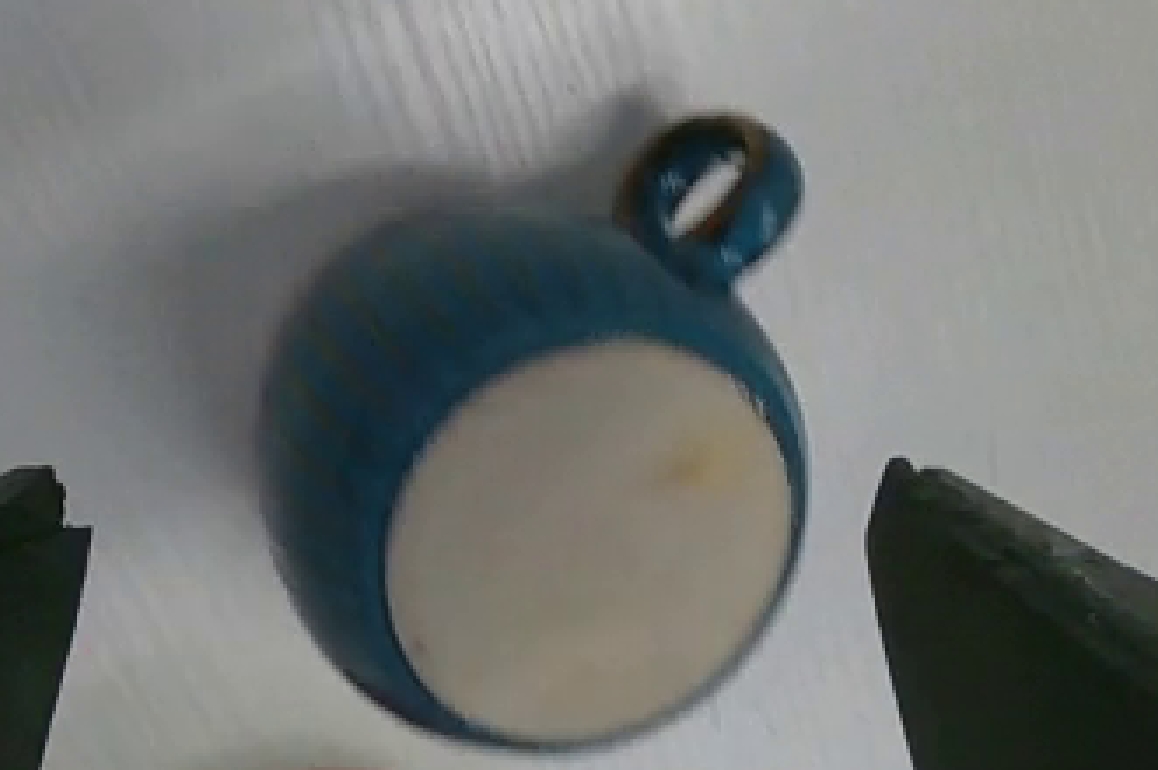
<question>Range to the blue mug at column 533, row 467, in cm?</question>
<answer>18.9 cm</answer>
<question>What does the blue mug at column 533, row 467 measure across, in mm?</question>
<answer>80 mm</answer>
